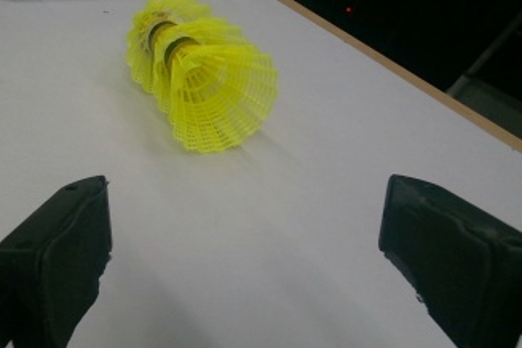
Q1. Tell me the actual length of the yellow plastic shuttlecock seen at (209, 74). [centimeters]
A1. ~10.8 cm

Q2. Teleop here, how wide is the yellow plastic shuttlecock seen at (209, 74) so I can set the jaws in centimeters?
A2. ~6.5 cm

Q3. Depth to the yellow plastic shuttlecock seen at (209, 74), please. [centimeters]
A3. ~22.2 cm

